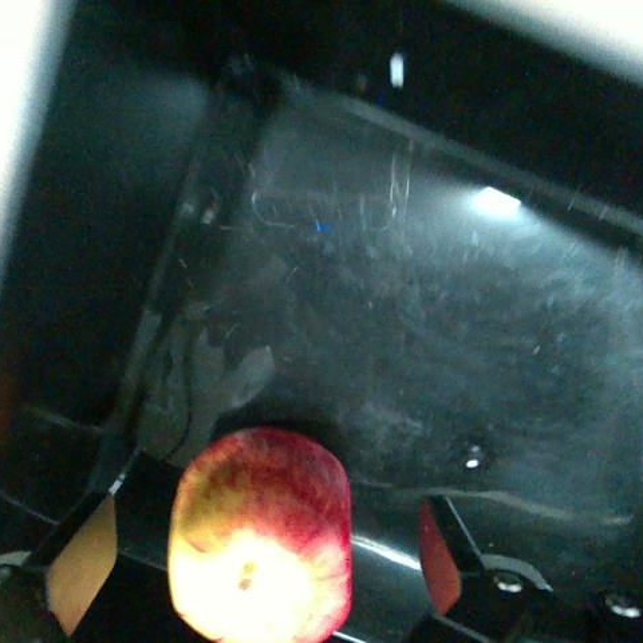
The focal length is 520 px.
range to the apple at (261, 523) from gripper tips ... 0.002 m
